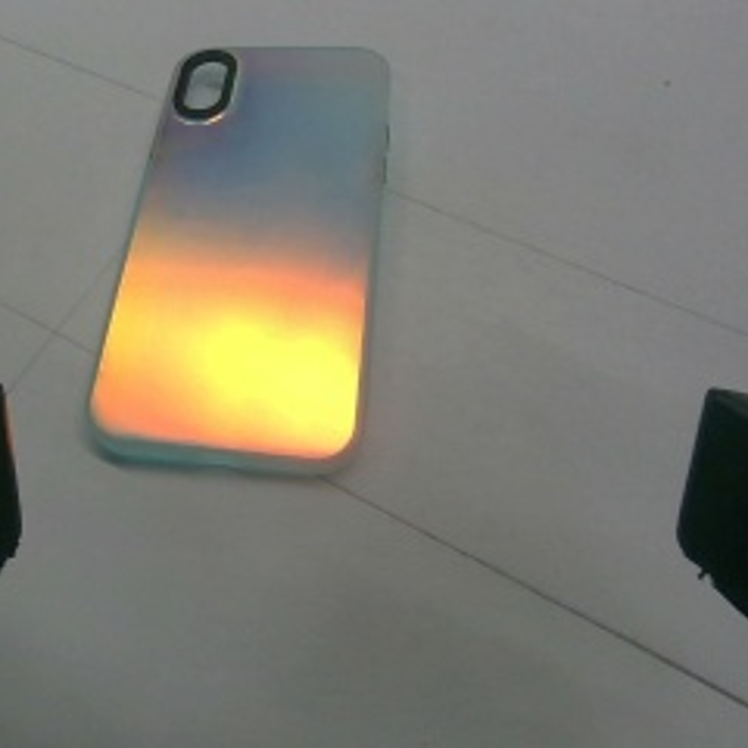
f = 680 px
Edge to edge, how wide is the phone case? Answer in a sentence. -> From the image, the width of the phone case is estimated at 0.076 m.
What's the depth of the phone case in this frame? Answer in a sentence. -> Looking through the camera, the phone case is about 0.190 m away.
